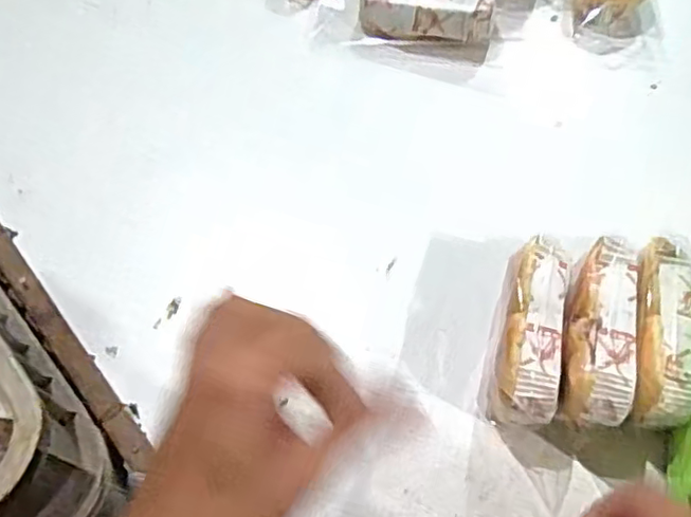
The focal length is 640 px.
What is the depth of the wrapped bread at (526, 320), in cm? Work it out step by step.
Edges: (539, 236), (515, 425)
Actual size ≈ 14.2 cm
Apparent size = √((539 - 515)² + (425 - 236)²) = 191 px
Depth = focal length · actual size / apparent size = 640 · 14.2 / 191 = 47.6 cm
